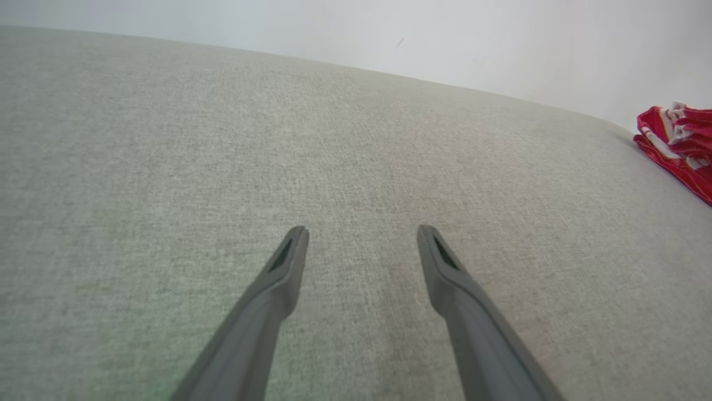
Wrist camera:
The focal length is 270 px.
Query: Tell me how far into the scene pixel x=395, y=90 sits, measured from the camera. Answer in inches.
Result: ~10.0 in.
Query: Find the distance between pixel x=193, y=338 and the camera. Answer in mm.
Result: ~78 mm.
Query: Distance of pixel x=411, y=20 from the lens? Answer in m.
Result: ~0.456 m.
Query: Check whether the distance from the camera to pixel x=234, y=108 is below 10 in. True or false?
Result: True.
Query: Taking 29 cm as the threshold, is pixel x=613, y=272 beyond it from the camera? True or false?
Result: False.
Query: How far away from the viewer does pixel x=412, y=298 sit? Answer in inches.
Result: ~4.1 in.
